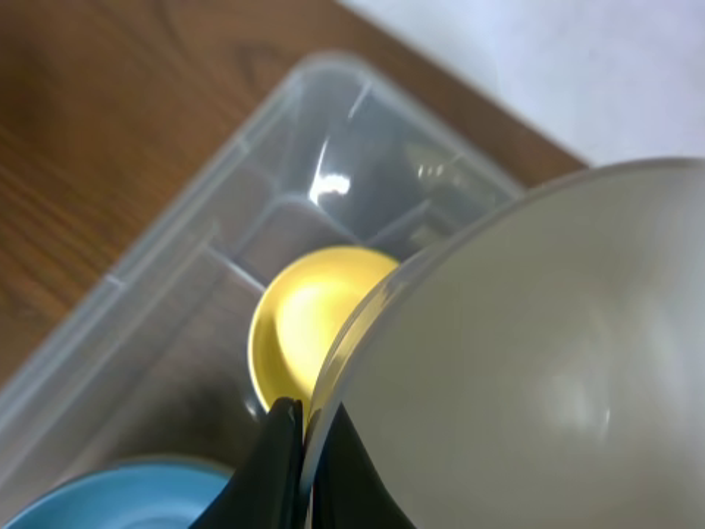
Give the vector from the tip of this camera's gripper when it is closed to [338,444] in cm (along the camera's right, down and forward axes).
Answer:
(0.8, -0.6, -1.8)

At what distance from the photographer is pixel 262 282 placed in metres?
0.33

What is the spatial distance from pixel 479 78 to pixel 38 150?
35.0 cm

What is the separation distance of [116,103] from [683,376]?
0.36m

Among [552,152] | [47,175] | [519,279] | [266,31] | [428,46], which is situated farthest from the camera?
[552,152]

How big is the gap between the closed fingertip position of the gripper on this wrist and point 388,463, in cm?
3.1

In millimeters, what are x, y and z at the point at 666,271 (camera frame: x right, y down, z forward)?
(75, 2, 123)

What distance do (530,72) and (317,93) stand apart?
23.0cm

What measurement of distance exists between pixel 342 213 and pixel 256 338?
0.432ft

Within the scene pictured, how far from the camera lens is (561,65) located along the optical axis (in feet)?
1.18

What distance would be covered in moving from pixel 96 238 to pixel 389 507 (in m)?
0.30

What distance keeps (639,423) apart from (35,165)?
35.4 centimetres

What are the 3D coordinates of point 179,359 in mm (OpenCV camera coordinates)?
(-113, 62, 303)

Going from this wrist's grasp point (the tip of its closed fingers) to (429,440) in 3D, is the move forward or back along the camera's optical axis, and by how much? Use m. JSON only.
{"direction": "forward", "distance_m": 0.023}

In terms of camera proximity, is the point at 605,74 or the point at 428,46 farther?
the point at 428,46

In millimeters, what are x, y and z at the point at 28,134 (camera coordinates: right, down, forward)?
(-224, -90, 306)

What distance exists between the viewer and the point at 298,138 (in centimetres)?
27.4

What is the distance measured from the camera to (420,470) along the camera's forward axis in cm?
11.8

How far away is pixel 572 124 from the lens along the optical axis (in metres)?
0.41

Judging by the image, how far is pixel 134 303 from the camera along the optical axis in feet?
0.98

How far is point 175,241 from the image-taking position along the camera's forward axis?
0.20 m

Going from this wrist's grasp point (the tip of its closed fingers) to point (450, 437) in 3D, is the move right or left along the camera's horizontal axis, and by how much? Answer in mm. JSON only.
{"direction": "right", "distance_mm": 34}

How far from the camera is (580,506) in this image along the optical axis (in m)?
0.13

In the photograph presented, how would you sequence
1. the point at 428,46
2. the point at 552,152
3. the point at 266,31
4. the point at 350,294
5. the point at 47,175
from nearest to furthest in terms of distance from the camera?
1. the point at 350,294
2. the point at 47,175
3. the point at 266,31
4. the point at 428,46
5. the point at 552,152

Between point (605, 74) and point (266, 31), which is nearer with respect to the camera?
point (605, 74)

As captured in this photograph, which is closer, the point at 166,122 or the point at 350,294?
the point at 350,294

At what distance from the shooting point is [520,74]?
0.39 meters
